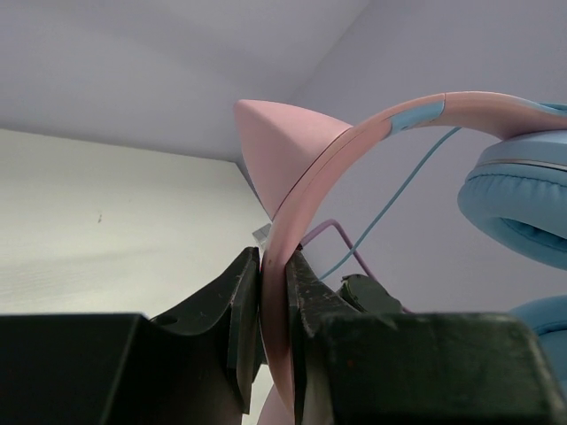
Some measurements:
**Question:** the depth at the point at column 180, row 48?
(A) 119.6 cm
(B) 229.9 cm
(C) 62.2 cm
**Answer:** (C) 62.2 cm

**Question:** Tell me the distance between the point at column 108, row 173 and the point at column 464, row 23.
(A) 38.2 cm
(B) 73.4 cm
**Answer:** (B) 73.4 cm

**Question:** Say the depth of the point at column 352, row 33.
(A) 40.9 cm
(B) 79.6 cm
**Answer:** (B) 79.6 cm

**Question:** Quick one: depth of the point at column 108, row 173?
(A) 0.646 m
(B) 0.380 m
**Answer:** (A) 0.646 m

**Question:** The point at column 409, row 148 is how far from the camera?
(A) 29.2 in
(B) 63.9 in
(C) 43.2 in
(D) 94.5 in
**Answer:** (A) 29.2 in

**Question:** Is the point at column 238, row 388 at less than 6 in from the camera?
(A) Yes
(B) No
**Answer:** (A) Yes

